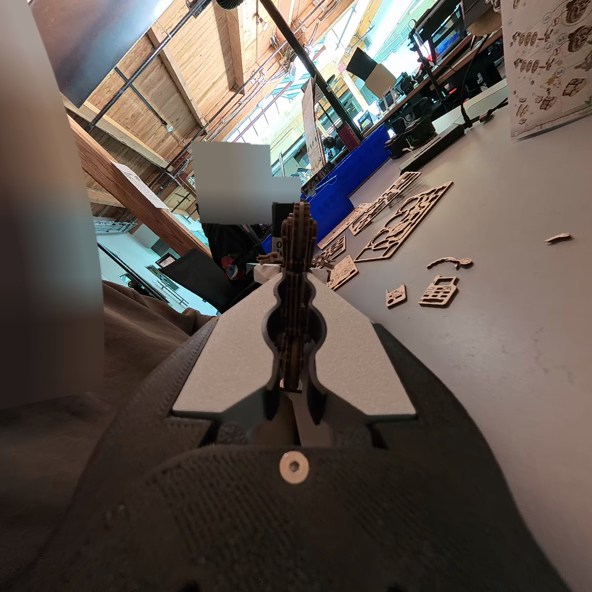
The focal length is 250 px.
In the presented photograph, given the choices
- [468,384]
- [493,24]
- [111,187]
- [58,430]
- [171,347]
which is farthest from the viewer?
[111,187]

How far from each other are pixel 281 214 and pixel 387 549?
0.999 feet

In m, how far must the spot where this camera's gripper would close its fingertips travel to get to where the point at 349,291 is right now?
0.22

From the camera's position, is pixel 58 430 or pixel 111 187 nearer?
pixel 58 430

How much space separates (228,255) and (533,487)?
4.497 ft

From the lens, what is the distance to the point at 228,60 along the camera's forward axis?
4.68 meters

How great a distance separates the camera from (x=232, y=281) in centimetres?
132.6

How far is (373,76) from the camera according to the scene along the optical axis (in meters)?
2.34

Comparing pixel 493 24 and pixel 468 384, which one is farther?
pixel 493 24

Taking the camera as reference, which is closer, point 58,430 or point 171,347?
point 58,430

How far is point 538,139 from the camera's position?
0.29m

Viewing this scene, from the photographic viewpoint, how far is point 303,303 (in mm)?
136

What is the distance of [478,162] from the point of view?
362 mm

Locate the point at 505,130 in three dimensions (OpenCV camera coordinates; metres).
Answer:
(0.317, -0.250, 0.375)

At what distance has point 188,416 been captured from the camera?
0.06 metres

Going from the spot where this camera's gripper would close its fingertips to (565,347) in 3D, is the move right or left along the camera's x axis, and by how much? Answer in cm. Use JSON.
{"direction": "right", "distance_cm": 14.3}

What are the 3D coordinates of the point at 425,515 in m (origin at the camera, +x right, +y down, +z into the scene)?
(0.023, 0.039, 0.044)

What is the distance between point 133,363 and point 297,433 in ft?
0.59

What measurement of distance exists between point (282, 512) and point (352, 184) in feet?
3.41

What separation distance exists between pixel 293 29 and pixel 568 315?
23.514 feet

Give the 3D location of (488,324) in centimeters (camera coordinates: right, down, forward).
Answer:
(13.3, 2.0, 17.2)

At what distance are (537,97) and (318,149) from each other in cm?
112.7

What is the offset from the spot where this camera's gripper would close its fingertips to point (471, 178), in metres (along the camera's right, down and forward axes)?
(0.243, -0.148, 0.190)

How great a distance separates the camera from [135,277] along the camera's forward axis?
2635 millimetres

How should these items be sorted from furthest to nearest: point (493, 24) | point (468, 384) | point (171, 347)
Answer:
point (493, 24), point (171, 347), point (468, 384)

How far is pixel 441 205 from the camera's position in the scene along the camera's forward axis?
350mm

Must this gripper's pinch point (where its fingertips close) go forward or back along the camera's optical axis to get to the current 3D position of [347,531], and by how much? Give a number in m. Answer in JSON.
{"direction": "back", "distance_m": 0.111}
